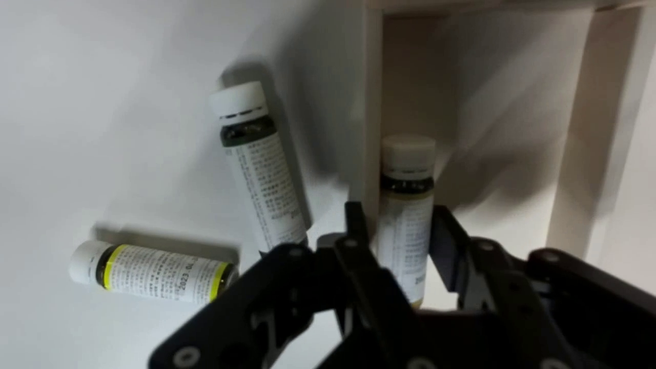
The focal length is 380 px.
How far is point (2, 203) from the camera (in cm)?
19.9
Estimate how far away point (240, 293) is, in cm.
9.9
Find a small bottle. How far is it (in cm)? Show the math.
Pixel: (137, 270)
Endpoints: (149, 296), (157, 249)
Span in pixels = √((157 - 149)² + (296 - 249)²) = 48 px
True span ≈ 2.2 cm
Depth = focal length · true span / span in pixels = 380 · 2.2 / 48 = 17.4 cm
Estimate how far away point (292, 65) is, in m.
0.160
